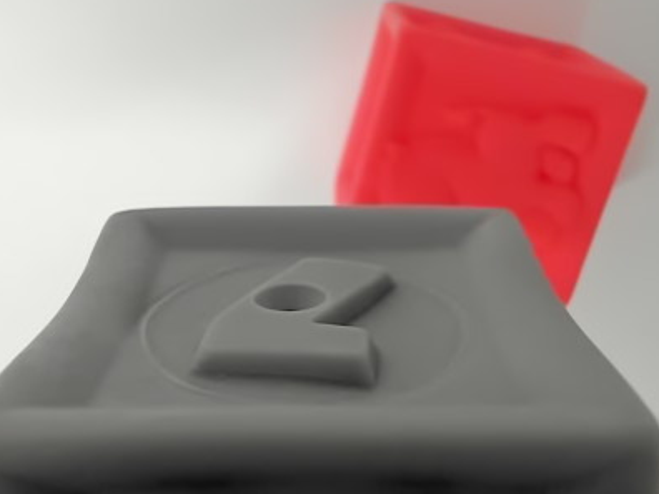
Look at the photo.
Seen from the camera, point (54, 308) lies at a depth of ten inches.
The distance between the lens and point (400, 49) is seven inches.
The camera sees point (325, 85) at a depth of nine inches.
